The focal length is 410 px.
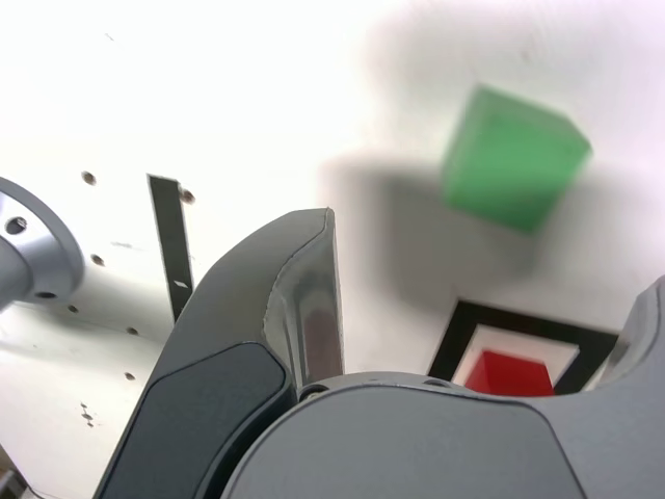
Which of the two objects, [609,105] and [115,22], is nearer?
[609,105]

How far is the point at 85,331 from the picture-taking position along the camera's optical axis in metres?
0.337

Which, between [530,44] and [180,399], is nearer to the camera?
[180,399]

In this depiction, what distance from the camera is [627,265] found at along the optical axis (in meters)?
0.206

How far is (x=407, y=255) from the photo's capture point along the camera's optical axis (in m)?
0.230

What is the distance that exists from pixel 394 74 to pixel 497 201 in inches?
2.82

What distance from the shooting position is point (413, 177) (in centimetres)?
20.3

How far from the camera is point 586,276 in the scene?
214 millimetres

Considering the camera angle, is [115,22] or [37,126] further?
[37,126]

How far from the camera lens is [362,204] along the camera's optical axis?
217 millimetres

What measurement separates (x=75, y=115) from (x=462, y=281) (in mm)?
236

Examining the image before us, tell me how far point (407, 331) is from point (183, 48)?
0.667 feet

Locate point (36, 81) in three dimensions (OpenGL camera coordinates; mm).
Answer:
(-156, 90, -215)

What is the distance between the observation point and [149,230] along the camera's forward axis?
258 millimetres

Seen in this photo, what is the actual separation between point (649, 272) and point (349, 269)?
0.157 m

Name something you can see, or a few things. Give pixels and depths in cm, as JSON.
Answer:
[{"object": "thin black strip", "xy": [166, 228], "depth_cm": 25.4}, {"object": "red cube", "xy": [509, 372], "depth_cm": 24.6}, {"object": "green cube", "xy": [515, 157], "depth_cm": 14.8}]

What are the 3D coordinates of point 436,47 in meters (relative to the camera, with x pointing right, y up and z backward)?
(0.045, 0.085, -0.168)

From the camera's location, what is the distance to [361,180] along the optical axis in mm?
209
